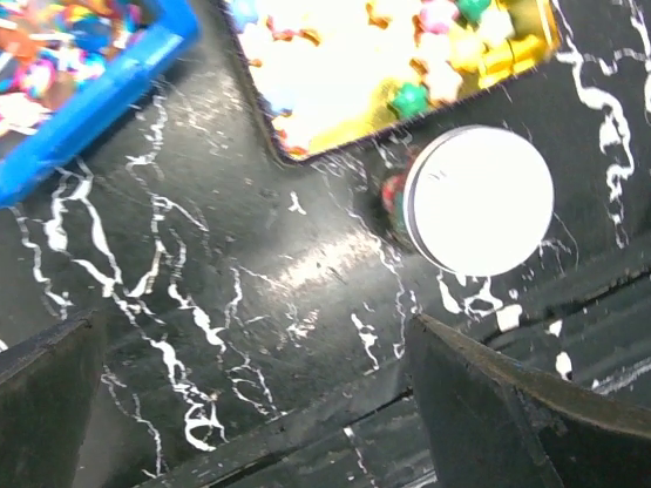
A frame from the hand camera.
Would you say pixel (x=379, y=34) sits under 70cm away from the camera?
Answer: Yes.
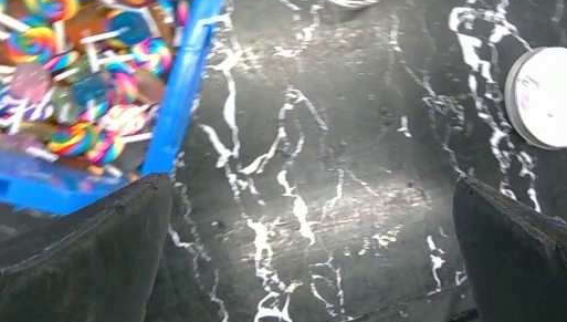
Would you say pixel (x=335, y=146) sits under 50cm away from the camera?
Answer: Yes.
